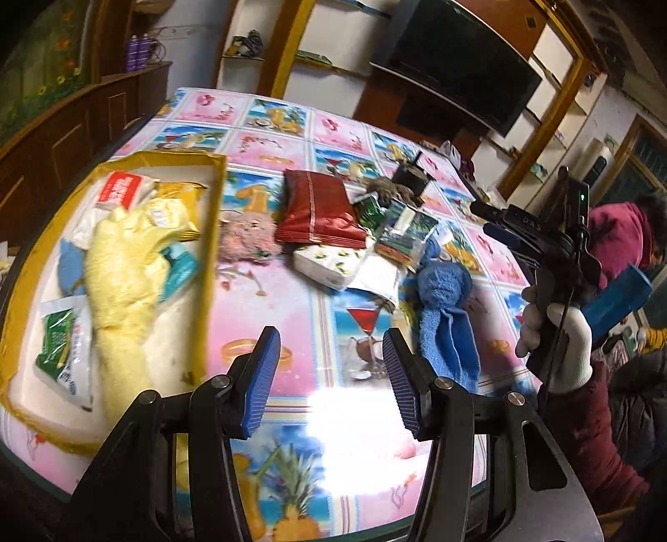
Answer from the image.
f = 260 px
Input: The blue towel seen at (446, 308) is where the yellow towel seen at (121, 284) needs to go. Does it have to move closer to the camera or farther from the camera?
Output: farther
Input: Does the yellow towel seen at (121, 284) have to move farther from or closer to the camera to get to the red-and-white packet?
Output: farther
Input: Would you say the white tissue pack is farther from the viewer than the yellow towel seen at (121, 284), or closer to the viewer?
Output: farther
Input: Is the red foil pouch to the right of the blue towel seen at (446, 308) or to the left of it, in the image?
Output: left
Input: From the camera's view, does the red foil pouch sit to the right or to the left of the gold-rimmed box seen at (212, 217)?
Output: right
